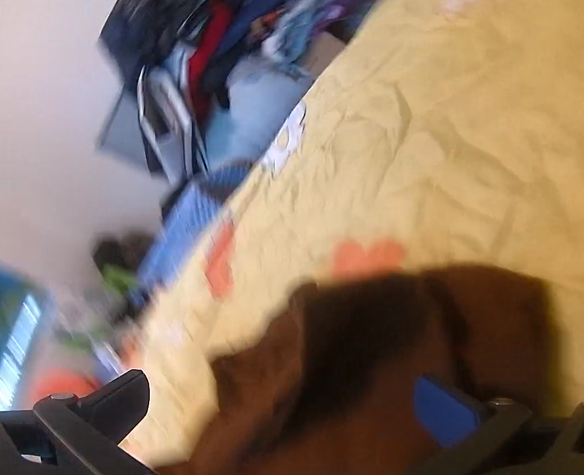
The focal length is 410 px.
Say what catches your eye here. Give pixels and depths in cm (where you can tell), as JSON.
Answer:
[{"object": "garment", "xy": [400, 339]}, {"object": "bedspread", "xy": [511, 100], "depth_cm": 20.3}]

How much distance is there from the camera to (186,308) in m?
0.60

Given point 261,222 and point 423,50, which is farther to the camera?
point 261,222

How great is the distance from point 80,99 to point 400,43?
2414mm

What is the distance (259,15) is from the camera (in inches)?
64.89

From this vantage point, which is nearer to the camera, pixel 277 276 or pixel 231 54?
pixel 277 276

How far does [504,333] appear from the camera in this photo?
152 millimetres

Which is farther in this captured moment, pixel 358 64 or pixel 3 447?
pixel 358 64

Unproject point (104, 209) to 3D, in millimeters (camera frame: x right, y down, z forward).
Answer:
(-1332, -220, 2745)

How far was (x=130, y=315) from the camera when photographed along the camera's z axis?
1114mm

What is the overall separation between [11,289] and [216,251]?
8.077ft

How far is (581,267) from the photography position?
0.444 feet

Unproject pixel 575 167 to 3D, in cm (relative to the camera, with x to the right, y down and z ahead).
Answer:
(12.6, -3.5, 15.3)

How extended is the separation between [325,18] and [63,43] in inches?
58.75

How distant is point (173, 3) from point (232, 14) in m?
0.27

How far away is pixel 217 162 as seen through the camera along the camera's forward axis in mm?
1881

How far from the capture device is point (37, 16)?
181.7 cm

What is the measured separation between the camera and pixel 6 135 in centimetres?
224.8
